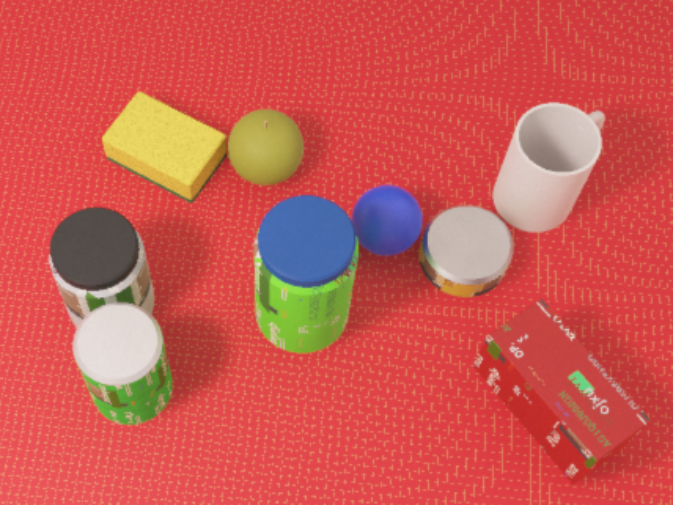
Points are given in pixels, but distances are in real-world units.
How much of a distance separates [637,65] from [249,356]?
0.523m

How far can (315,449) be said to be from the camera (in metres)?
0.950

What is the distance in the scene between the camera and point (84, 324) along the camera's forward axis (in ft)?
2.865

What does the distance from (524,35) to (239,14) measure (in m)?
0.305

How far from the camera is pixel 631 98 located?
114.7cm

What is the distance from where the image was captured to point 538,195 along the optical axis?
3.309 feet

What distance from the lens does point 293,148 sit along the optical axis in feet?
3.379

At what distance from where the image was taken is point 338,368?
0.987 metres

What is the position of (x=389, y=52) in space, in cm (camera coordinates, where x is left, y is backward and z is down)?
(-5.5, -115.8, -21.1)

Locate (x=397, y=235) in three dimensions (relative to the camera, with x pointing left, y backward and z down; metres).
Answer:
(-0.055, -0.995, -0.016)

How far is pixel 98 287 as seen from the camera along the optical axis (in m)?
0.887

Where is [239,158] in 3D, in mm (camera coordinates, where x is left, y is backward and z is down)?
(93, -1028, -90)

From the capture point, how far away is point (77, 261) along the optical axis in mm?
890

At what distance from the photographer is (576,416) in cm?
90.2
